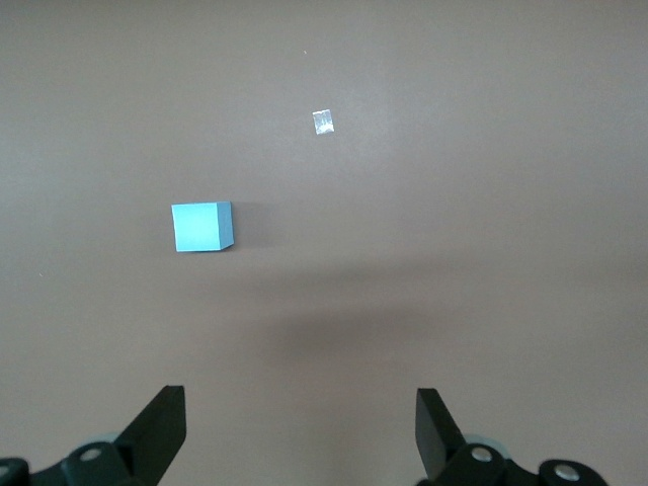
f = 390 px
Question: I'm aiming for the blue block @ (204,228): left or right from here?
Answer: left

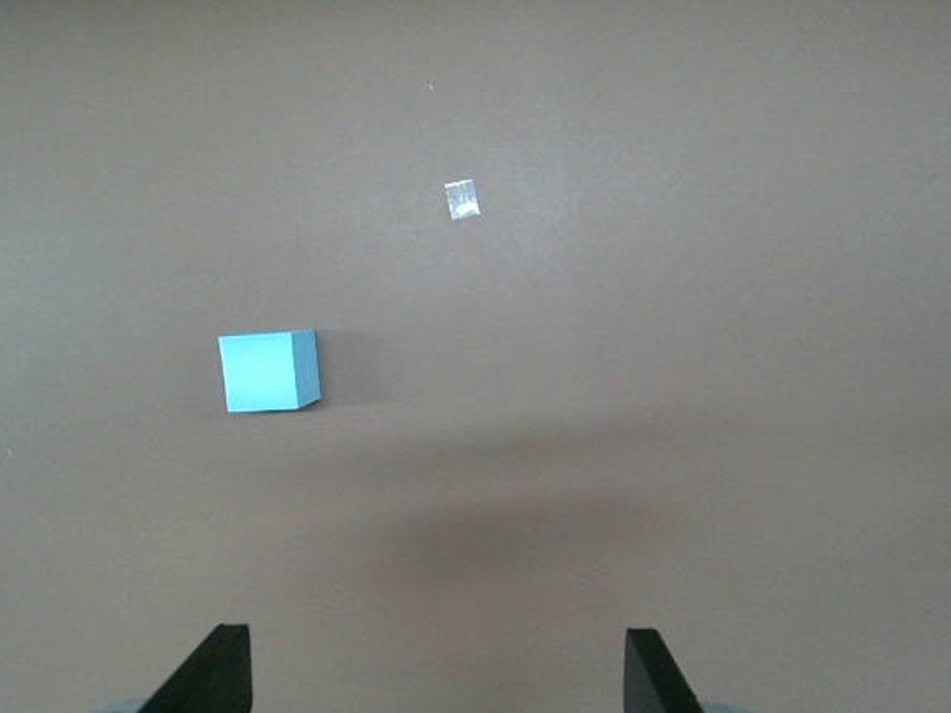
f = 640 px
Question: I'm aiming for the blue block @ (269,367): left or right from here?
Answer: left

